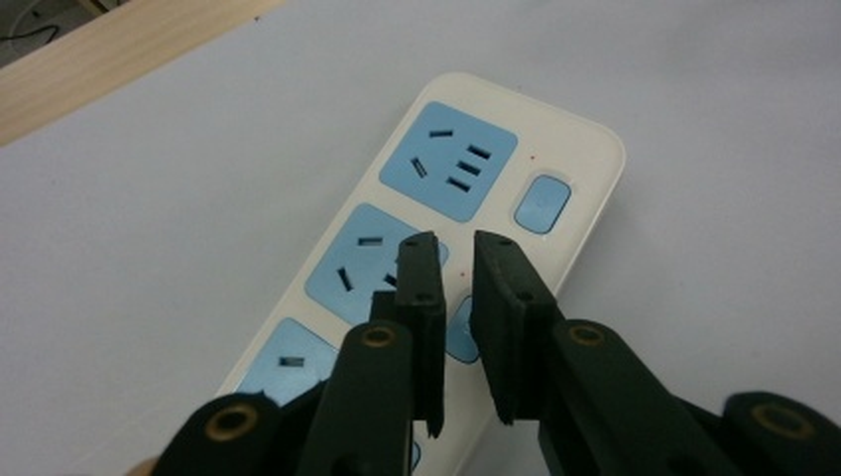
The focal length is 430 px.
Ignore everything else; how wide is the blue switch near (542,205), in cm? Answer in a sentence.
Answer: It measures about 1.0 centimeters.
How long is the blue switch near (542,205) please, in cm? Tell me briefly.
Answer: around 1.7 centimeters
